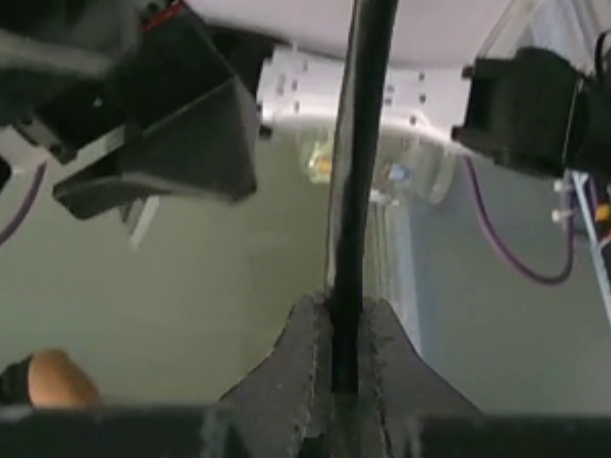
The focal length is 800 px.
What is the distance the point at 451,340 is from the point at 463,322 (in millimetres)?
31

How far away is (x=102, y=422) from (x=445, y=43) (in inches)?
36.32

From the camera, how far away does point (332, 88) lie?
651mm

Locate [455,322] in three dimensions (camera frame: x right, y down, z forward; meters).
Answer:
(0.166, 0.103, 0.884)

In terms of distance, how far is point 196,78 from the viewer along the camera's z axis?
1.158 feet

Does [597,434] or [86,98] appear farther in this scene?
[86,98]

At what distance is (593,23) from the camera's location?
0.69 meters

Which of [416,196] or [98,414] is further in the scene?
[416,196]

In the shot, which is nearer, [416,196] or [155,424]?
[155,424]

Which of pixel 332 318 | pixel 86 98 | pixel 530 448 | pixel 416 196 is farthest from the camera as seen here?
pixel 416 196

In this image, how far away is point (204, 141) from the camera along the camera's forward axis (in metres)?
0.33

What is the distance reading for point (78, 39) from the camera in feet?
0.90

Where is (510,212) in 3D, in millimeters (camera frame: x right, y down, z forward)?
(210, -17, 807)

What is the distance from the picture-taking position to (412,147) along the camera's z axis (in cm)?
90.8

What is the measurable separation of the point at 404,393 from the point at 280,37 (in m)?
0.86

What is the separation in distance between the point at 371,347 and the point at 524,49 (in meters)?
0.49

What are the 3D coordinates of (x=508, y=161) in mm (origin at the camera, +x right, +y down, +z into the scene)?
(146, -48, 565)

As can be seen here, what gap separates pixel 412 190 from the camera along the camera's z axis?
96.4 cm

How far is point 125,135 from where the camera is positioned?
366 mm

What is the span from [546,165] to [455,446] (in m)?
0.55

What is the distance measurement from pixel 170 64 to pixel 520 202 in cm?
52.1

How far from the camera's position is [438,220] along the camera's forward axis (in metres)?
0.98

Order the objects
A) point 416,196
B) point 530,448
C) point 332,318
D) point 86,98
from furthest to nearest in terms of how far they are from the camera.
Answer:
point 416,196 > point 86,98 > point 332,318 > point 530,448
